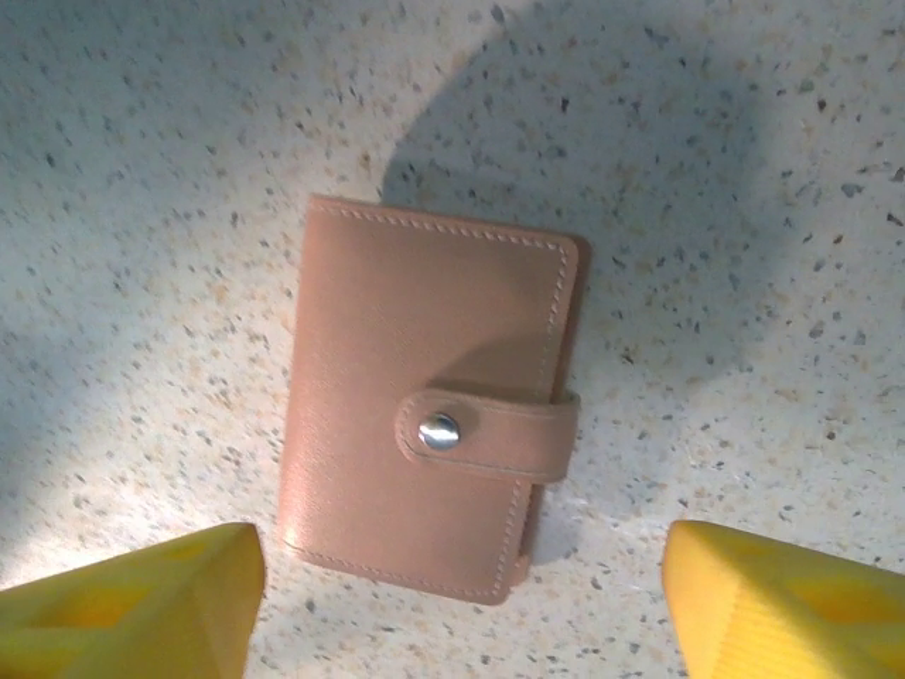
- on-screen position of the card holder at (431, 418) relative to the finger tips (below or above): above
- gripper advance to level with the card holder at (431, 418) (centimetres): 5.0
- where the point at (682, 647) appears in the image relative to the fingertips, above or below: below
